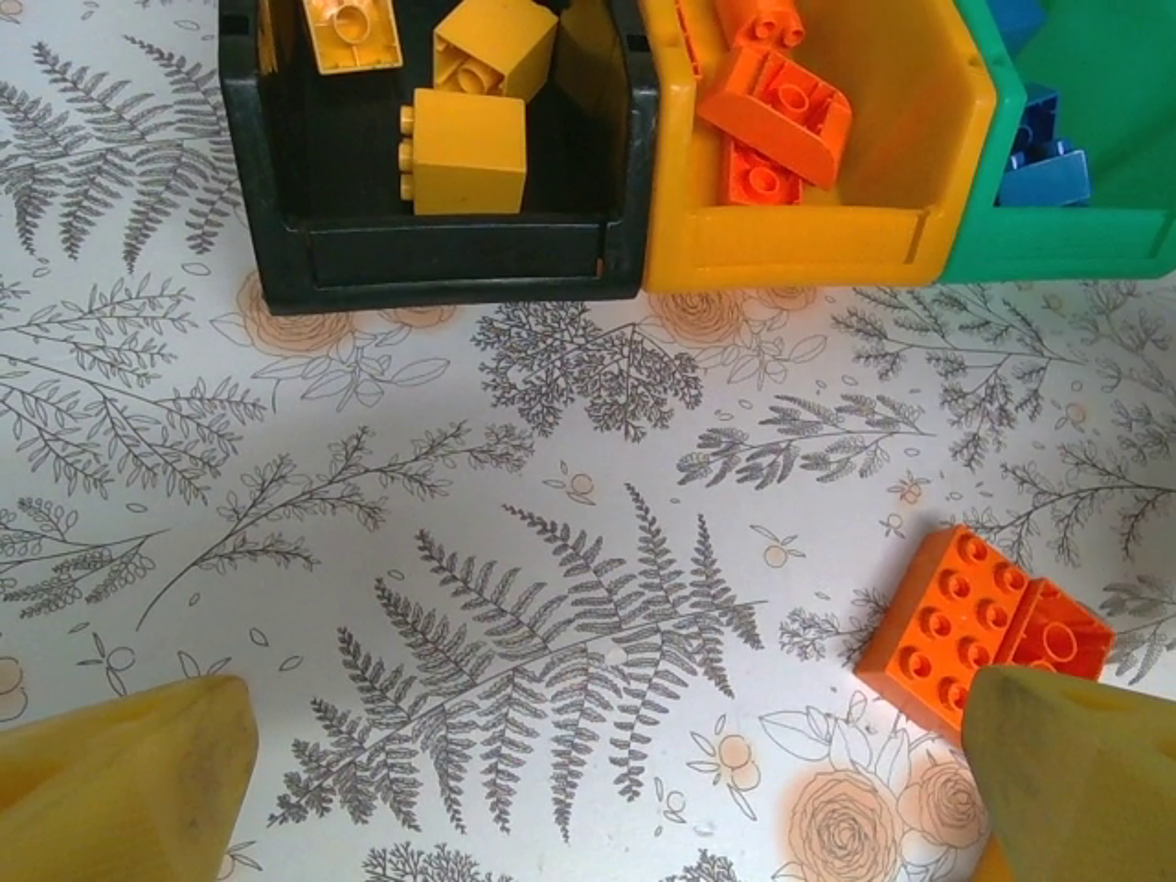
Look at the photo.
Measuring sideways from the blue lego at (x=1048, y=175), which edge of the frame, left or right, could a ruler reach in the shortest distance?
right

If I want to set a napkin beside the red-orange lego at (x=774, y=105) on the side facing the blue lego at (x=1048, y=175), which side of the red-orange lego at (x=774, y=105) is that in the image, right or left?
right

